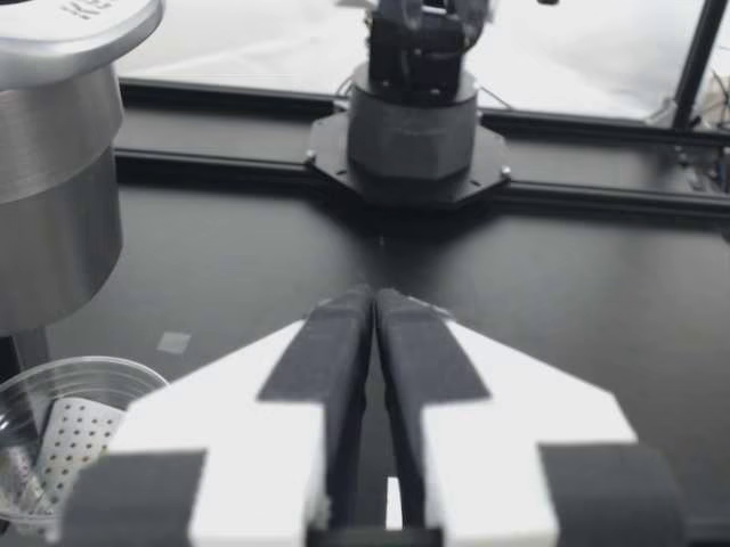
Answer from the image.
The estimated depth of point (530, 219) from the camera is 0.661 m.
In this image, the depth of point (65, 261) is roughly 0.235 m.
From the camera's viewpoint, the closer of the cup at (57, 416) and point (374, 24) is the cup at (57, 416).
